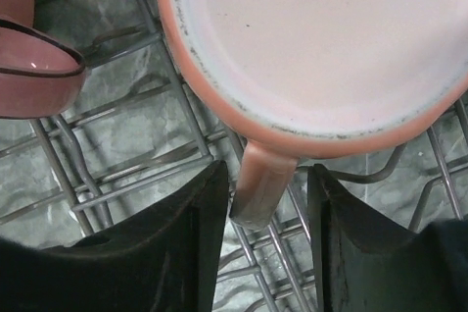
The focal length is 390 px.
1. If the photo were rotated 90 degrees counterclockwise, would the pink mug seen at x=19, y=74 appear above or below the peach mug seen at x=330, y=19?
below
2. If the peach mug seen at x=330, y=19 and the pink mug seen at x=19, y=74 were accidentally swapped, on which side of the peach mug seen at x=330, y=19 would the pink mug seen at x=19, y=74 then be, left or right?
right
